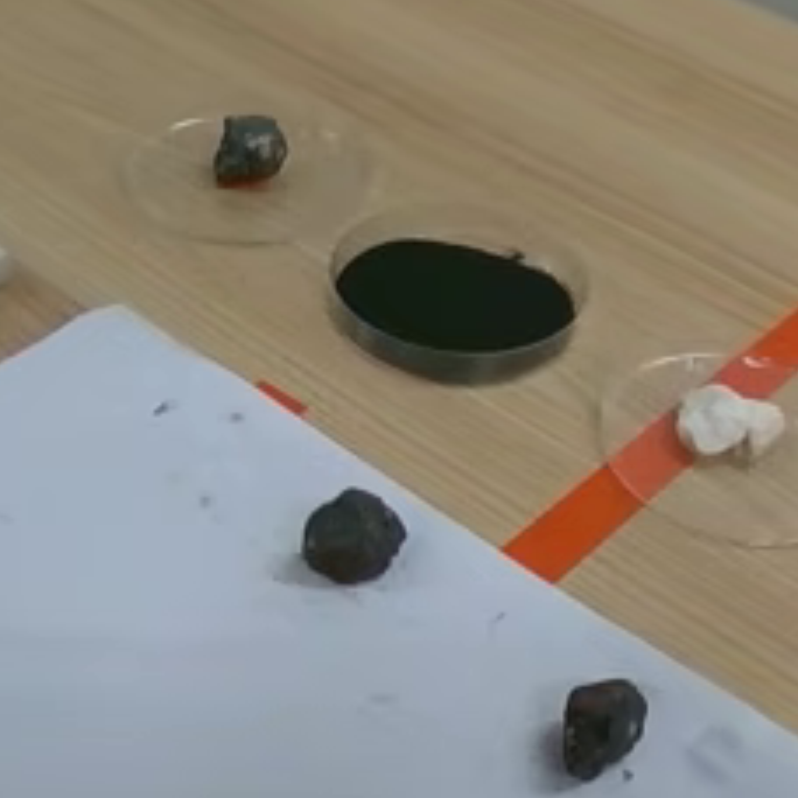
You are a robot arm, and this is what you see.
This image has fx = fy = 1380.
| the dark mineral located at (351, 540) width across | 1.0 inches |
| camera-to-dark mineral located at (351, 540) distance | 14.7 inches |
